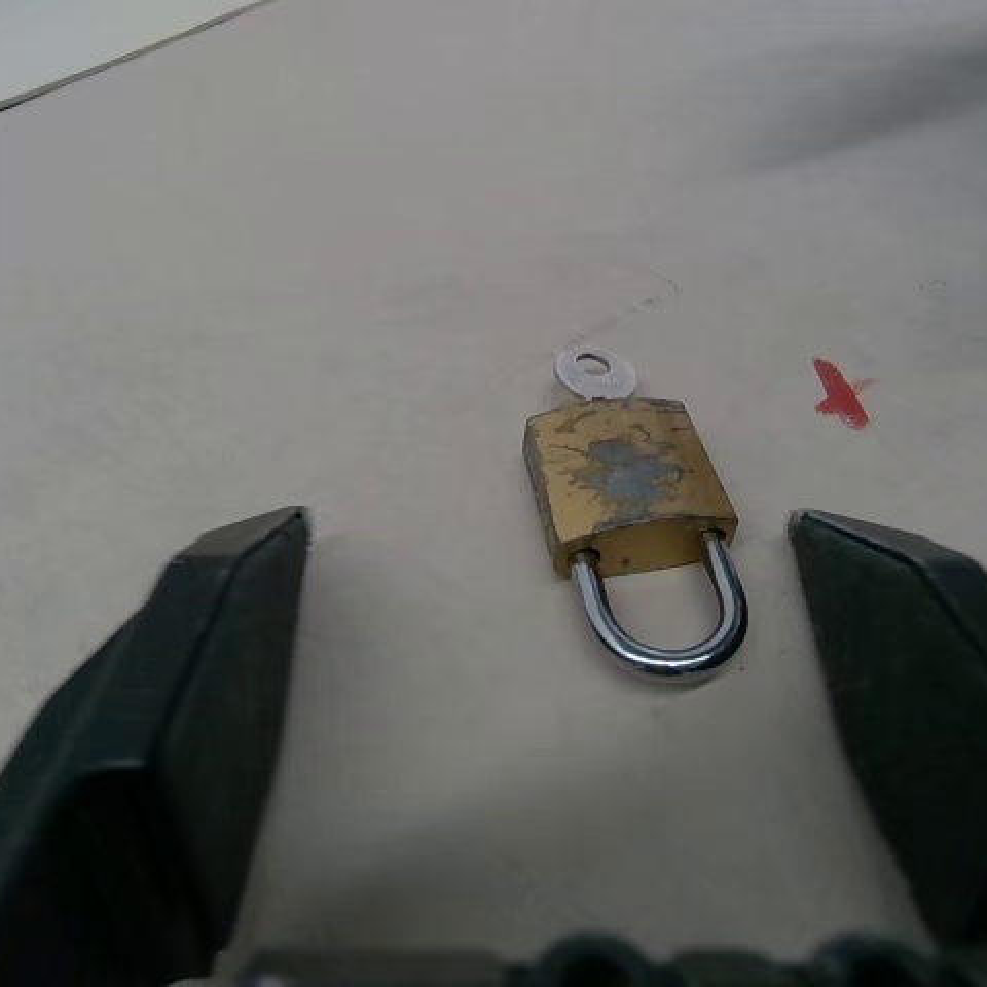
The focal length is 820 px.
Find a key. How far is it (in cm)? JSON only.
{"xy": [595, 375], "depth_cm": 12.3}
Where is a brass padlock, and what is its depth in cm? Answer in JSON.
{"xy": [628, 484], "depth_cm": 10.0}
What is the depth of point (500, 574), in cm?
10.2
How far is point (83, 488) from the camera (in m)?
0.112
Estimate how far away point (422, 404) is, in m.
0.122
